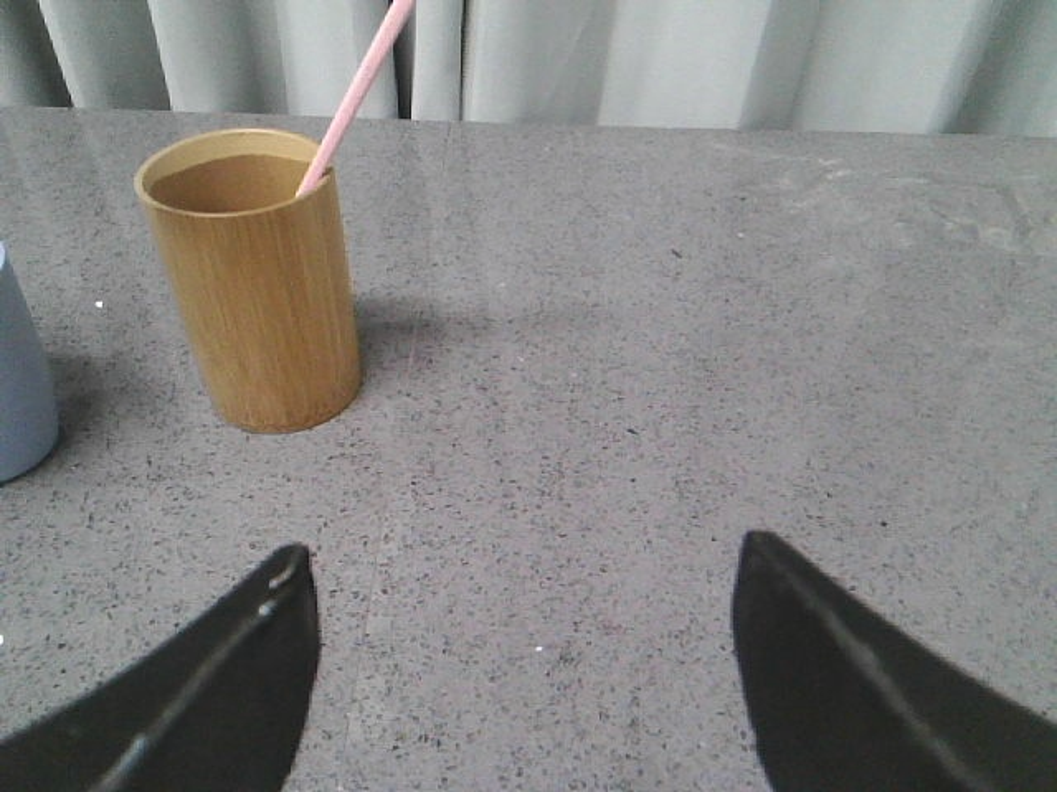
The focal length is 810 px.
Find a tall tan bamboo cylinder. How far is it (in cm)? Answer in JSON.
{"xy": [255, 259], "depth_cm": 34.1}
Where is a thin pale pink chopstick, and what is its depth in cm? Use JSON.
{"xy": [321, 160], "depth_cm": 35.2}
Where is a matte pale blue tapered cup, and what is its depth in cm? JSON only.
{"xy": [27, 395], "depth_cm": 37.0}
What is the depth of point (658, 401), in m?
0.44
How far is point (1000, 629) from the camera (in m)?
0.34
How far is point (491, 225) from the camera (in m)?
0.57
